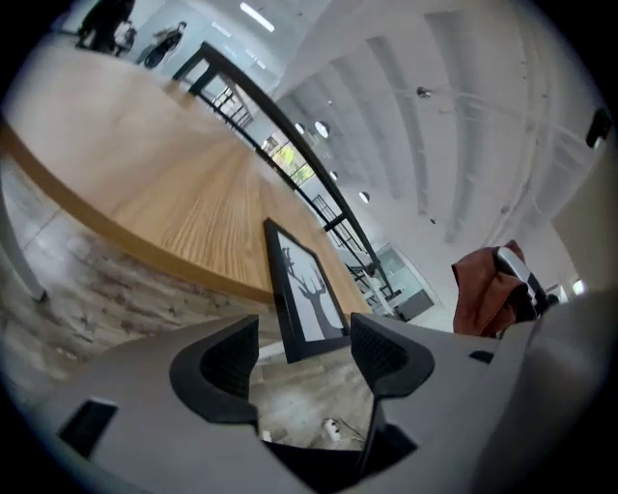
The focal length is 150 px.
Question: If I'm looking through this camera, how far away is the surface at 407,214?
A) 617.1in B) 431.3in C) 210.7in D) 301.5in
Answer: C

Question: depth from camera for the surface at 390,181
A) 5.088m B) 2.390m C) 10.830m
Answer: A

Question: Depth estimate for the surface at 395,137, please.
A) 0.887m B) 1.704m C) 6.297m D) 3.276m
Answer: D

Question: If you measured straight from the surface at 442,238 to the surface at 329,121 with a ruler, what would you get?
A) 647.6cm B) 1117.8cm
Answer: A

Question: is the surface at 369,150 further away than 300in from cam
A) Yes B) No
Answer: B

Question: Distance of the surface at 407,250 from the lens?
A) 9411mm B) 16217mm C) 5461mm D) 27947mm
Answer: C

